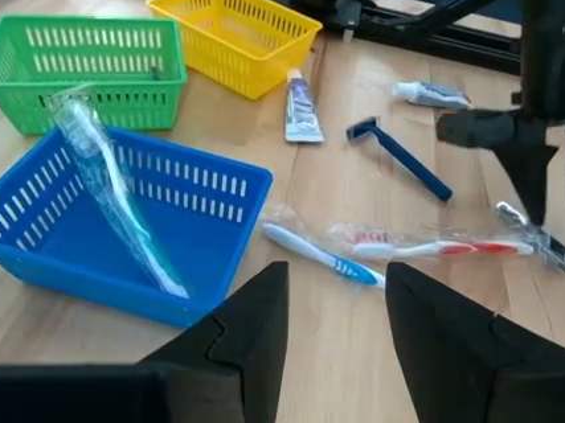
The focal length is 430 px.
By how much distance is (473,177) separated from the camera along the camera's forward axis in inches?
16.06

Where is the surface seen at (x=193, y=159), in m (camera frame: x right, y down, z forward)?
(-0.061, -0.036, 0.299)

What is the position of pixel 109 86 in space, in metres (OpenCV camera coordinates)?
(-0.135, -0.098, 0.340)

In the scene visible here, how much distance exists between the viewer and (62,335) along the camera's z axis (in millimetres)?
260

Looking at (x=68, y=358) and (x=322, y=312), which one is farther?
(x=322, y=312)

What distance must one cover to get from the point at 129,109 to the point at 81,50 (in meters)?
0.105

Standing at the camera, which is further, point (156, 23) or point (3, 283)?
point (156, 23)

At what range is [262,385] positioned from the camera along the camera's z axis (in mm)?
74

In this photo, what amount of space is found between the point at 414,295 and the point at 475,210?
0.330 meters

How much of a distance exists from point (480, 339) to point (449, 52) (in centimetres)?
58.6

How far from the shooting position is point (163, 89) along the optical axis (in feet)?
1.164

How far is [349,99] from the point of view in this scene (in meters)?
0.470

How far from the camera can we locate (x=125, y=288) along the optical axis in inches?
8.90

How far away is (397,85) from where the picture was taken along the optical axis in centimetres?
47.7

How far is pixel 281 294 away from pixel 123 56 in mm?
410

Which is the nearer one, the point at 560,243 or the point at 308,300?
the point at 308,300

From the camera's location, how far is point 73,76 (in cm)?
42.8

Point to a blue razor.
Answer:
(404, 160)

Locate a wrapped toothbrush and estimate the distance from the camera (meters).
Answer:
[114,187], 0.281 meters
